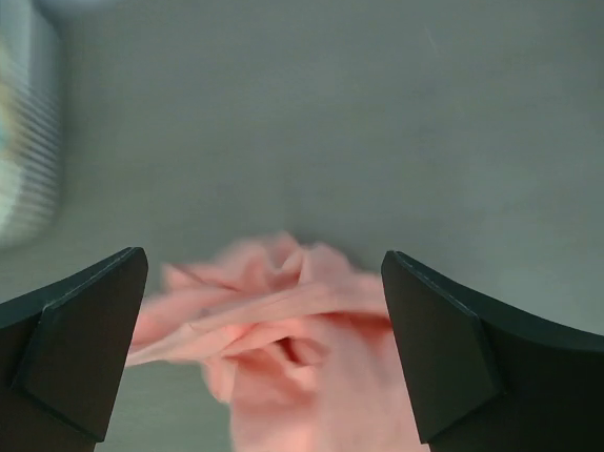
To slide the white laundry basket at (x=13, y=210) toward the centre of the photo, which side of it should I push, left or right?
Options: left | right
left
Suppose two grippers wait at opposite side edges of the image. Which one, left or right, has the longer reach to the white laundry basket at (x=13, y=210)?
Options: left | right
right
